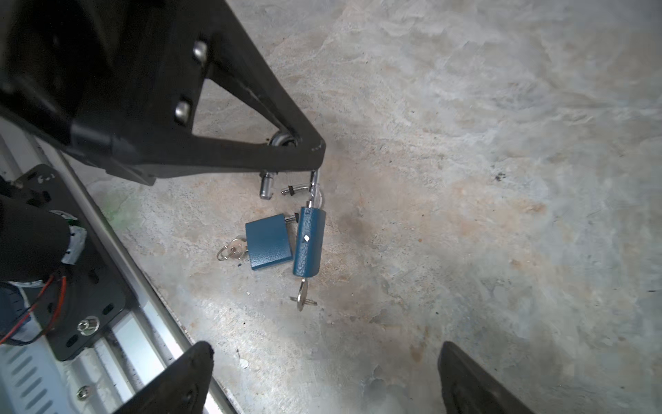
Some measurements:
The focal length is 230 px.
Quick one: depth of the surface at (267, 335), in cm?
20.9 centimeters
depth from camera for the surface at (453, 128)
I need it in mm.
266 millimeters
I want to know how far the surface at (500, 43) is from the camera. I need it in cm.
30.0 centimeters
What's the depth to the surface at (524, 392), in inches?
7.4 inches
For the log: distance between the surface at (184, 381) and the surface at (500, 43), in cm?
44.5 centimeters
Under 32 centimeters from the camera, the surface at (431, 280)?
yep
